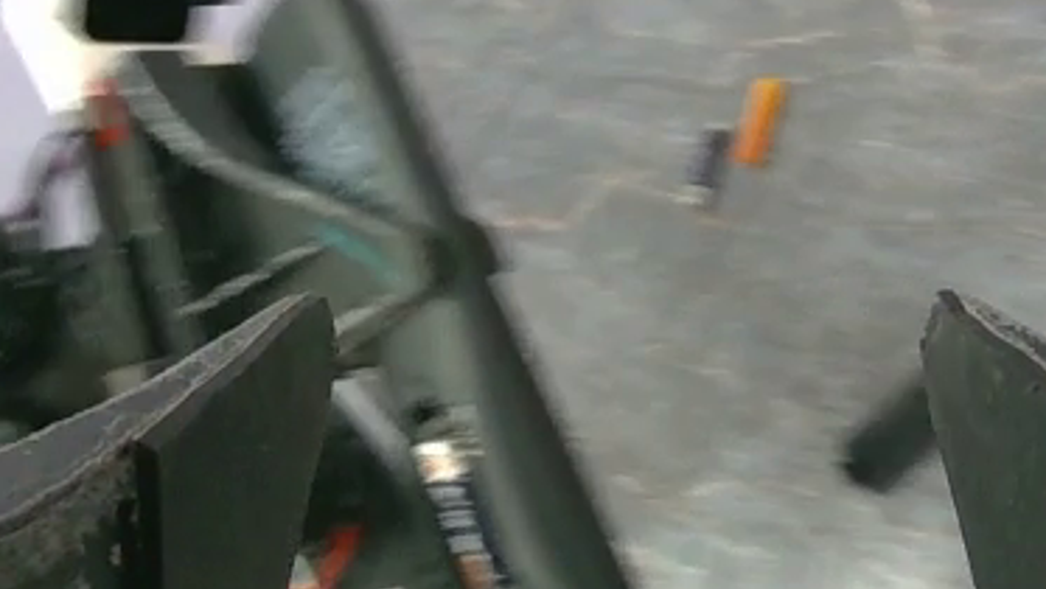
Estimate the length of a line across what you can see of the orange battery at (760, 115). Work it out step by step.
True size ≈ 4.1 cm
Opposite edges: (747, 162), (771, 79)
Apparent size = √((771 − 747)² + (162 − 79)²) = 86 px
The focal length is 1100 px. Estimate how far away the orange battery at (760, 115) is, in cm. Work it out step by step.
Depth = focal length × true size ÷ apparent size = 1100 × 4.1 ÷ 86 = 52.4 cm
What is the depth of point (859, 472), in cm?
41.9
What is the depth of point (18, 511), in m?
0.080
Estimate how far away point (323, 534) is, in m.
0.544
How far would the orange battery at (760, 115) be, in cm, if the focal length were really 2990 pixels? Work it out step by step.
Depth = focal length × true size ÷ apparent size = 2990 × 4.1 ÷ 86 = 142.5 cm
